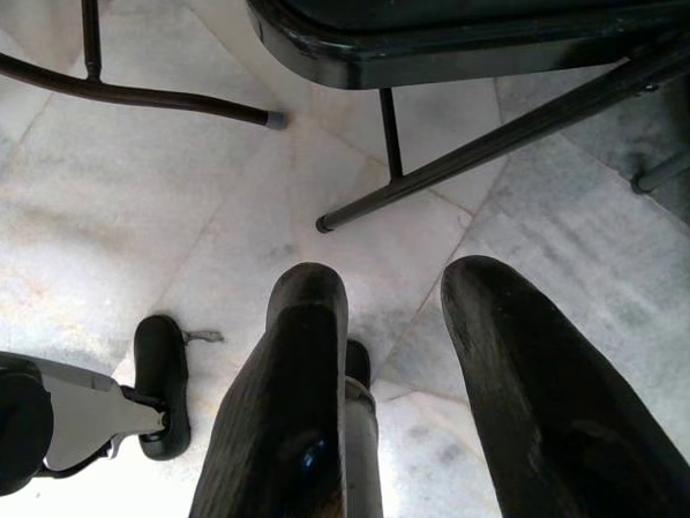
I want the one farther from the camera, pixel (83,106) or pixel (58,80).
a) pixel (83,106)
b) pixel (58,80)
a) pixel (83,106)
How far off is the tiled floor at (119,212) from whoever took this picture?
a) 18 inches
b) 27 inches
b) 27 inches
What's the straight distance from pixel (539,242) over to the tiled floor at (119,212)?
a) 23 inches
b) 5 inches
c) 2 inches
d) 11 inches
a) 23 inches
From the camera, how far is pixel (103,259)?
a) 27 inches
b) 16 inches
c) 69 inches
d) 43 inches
a) 27 inches
